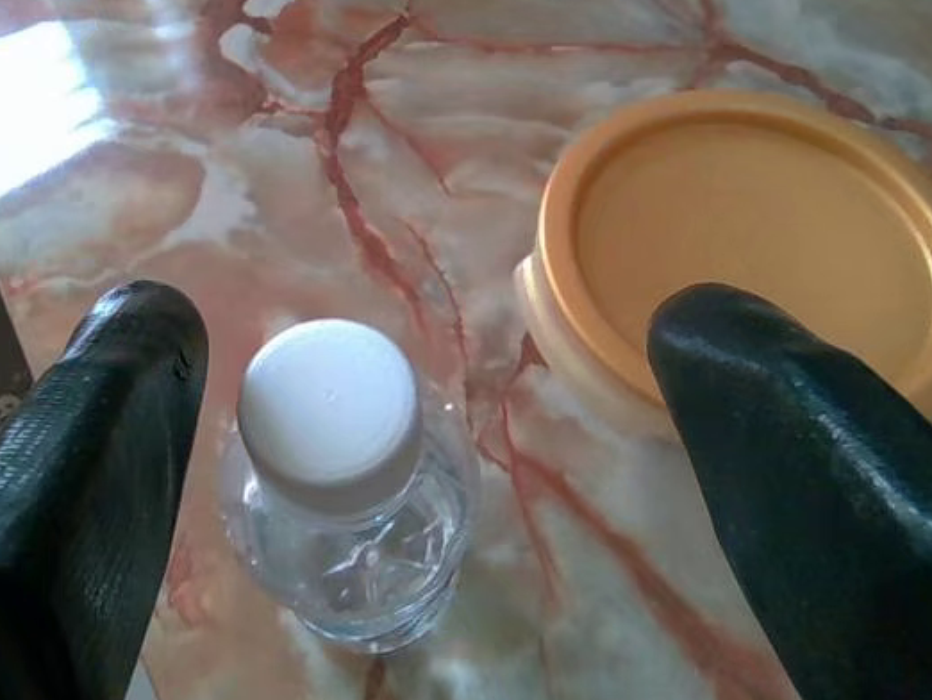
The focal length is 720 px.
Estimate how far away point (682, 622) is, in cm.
21.0
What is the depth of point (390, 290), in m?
0.274
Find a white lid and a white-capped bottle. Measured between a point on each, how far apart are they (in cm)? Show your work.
White lid: at (331, 404), depth ~ 10.7 cm
White-capped bottle: at (350, 474), depth ~ 10.3 cm
Offset across the image ~ 1.0 cm
Depth offset = 10.7 - 10.3 = 0.4 cm
Distance = sqrt(offset across the image**2 + depth offset**2) = sqrt(1.0**2 + 0.4**2) = 1.1 cm
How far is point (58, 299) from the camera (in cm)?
27.8
